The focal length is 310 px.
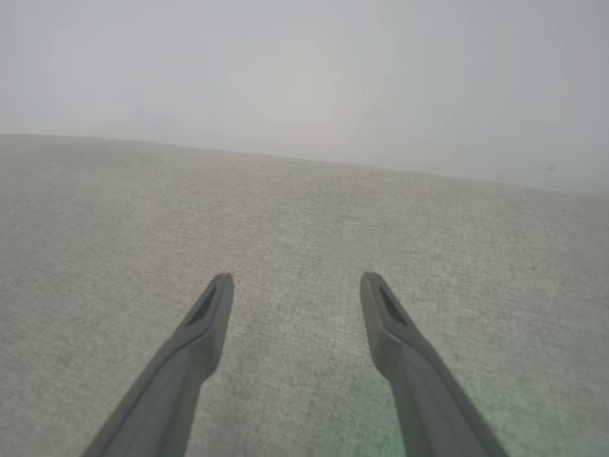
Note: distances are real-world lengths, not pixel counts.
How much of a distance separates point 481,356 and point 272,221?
0.444ft

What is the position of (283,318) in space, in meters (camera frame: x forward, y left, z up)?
(0.146, 0.010, -0.043)

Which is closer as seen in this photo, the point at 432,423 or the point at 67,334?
the point at 432,423

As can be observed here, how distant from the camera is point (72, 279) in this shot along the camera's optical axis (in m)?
0.171

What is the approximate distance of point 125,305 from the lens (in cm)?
15.5

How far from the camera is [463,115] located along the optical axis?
394 mm

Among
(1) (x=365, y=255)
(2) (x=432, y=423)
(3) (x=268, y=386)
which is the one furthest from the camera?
(1) (x=365, y=255)

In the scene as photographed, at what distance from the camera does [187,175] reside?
272 mm

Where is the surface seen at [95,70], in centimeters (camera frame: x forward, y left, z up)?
(50.2, 35.7, 27.0)

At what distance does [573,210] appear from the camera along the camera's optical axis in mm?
218

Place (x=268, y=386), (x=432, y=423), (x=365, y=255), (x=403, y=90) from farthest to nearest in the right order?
(x=403, y=90) → (x=365, y=255) → (x=268, y=386) → (x=432, y=423)

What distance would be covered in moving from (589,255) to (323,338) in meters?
0.165

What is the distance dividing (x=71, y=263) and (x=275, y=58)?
35.9 cm

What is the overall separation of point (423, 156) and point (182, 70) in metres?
0.380

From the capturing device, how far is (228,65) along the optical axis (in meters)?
0.439

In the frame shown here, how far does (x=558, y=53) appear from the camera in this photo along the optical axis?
330 millimetres

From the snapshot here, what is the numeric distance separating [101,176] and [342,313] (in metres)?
0.264

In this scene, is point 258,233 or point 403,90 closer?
point 258,233

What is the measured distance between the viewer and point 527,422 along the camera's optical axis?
0.111 meters

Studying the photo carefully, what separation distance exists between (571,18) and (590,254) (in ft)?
0.927

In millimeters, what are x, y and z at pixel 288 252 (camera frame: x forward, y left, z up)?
(183, 9, -14)

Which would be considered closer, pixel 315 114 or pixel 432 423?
pixel 432 423

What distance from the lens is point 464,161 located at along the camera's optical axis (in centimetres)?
42.8
